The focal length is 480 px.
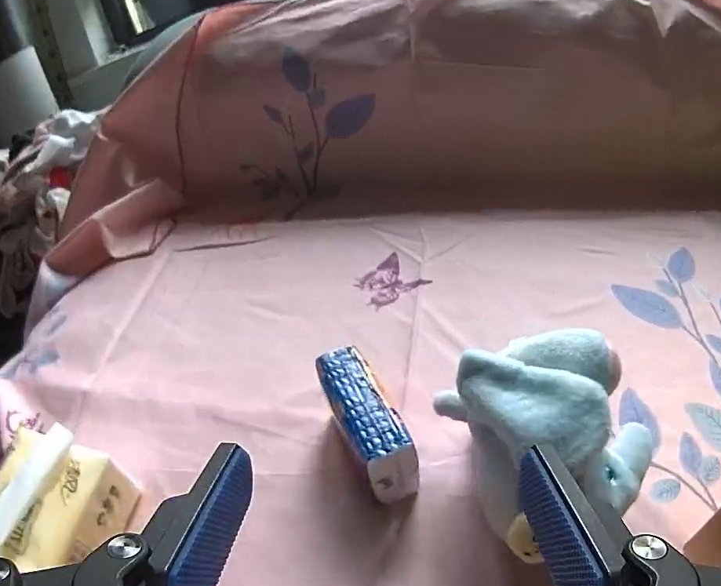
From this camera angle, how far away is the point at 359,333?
1.104ft

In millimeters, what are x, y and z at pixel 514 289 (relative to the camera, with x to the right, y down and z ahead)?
(110, -4, 337)

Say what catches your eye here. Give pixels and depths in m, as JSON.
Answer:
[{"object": "small blue packet", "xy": [367, 435], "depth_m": 0.218}, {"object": "pink sheet", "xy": [546, 259], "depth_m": 0.354}, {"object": "blue plush toy", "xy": [546, 408], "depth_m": 0.173}]

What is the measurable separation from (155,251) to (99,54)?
91.9 cm

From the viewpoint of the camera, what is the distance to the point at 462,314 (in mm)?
330

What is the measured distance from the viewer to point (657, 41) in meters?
0.351

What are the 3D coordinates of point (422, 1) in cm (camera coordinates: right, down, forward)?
(5.6, -28.5, 40.9)

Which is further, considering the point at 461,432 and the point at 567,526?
the point at 461,432

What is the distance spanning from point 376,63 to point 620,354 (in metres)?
0.333

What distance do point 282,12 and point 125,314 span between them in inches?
13.99

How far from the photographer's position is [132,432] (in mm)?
305

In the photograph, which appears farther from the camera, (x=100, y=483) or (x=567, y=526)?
(x=100, y=483)

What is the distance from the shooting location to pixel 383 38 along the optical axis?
0.421m

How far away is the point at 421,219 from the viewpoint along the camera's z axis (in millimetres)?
422

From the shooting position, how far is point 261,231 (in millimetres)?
453

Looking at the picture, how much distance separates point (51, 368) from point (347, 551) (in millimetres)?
310

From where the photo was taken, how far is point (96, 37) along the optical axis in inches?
39.07

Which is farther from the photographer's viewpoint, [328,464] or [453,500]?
[328,464]
